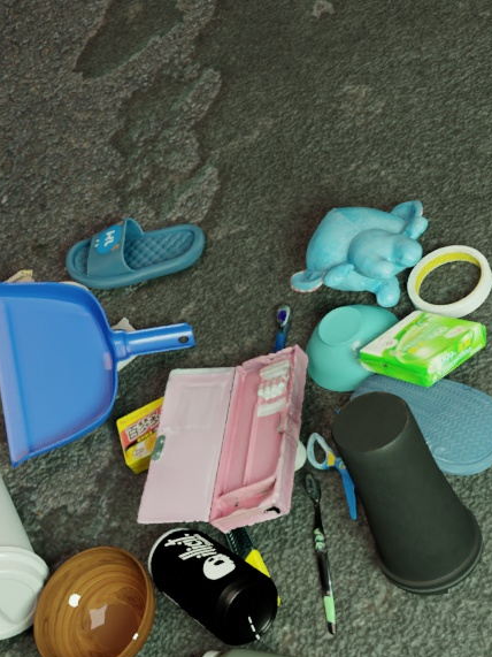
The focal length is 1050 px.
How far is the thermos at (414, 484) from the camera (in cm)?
99.6
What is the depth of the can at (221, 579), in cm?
110.7
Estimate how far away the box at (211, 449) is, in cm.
119.1
